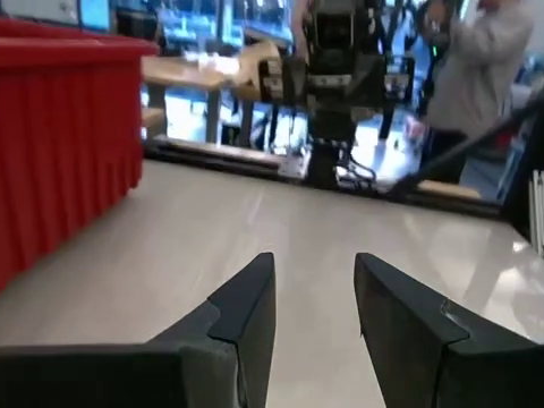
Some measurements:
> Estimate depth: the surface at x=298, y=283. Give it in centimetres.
Approximately 43.9 centimetres.
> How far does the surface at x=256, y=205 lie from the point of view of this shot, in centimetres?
Approximately 63.5 centimetres.
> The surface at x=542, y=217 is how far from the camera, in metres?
Approximately 0.601 metres.
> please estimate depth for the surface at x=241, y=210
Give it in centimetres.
Approximately 60.8 centimetres.
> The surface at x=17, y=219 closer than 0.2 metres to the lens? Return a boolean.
False
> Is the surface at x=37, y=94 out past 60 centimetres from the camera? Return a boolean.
False
